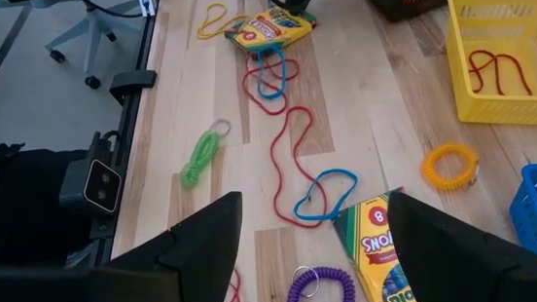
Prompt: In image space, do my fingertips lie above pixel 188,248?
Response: yes

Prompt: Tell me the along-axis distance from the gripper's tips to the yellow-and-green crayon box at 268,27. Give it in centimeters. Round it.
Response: 37cm

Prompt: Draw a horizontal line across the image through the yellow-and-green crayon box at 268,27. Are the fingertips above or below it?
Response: below

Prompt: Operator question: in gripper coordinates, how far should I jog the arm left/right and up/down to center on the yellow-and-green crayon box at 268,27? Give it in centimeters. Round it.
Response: 3cm left, 6cm up

